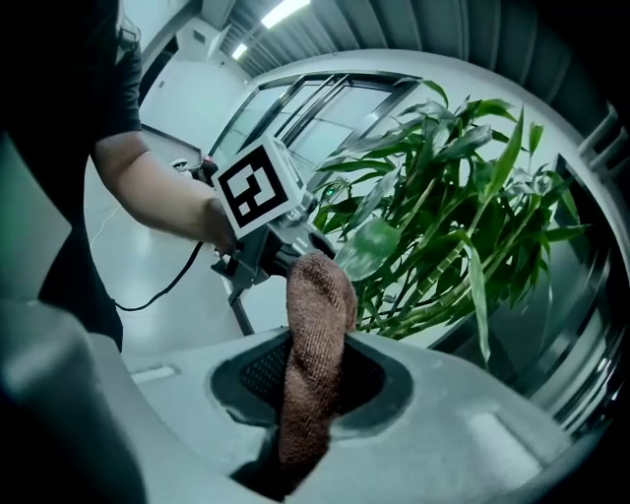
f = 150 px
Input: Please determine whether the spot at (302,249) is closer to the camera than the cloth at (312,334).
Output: no
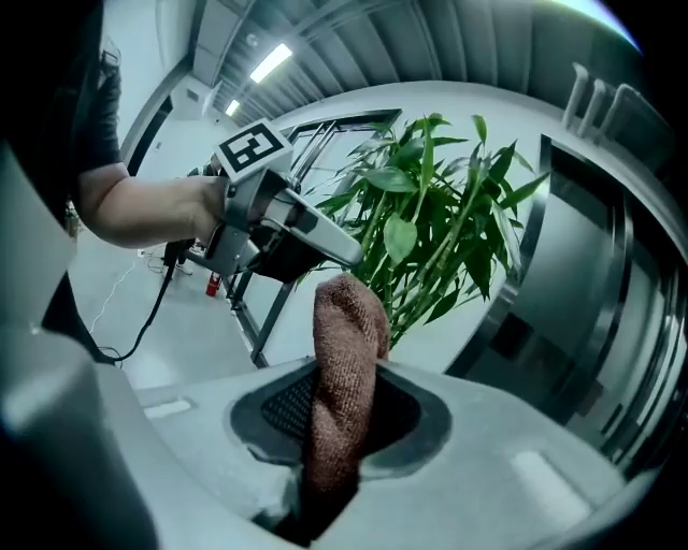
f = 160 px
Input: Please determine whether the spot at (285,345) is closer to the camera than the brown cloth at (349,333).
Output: no
